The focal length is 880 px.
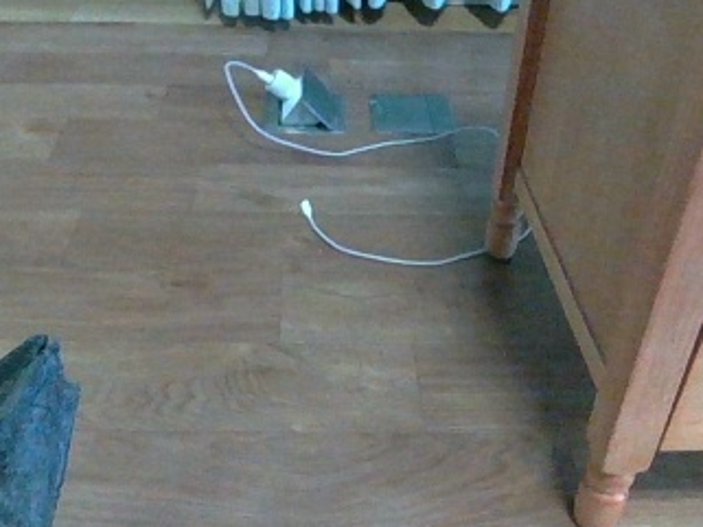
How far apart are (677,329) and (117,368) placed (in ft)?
1.689

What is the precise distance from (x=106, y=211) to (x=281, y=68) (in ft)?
1.420

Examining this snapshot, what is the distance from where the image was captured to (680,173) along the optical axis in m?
0.495

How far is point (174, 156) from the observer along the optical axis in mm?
1120

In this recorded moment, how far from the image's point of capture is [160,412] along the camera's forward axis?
797mm

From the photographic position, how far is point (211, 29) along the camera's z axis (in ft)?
4.684

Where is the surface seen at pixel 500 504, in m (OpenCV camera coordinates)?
(0.121, 0.196, 0.733)

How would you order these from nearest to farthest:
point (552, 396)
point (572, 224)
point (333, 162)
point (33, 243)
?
point (572, 224), point (552, 396), point (33, 243), point (333, 162)

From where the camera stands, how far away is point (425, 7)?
61.11 inches

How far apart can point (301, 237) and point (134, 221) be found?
0.195 m

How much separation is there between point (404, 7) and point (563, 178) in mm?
896

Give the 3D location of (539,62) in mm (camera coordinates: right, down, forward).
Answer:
(176, -189, 811)

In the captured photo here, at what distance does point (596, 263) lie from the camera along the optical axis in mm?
661

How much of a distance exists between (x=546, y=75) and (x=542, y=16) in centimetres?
5.4

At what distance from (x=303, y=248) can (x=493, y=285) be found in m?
0.215

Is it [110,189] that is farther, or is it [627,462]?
[110,189]

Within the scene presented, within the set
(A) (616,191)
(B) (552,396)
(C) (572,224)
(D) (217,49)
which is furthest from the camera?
(D) (217,49)

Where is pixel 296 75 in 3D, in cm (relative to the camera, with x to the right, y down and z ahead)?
(-8.3, -28.6, 131.0)

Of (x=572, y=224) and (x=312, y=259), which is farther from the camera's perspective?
(x=312, y=259)

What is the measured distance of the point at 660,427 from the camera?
61.6 centimetres

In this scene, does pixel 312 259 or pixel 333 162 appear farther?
pixel 333 162

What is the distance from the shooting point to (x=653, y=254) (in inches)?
21.12

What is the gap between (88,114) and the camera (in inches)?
46.96
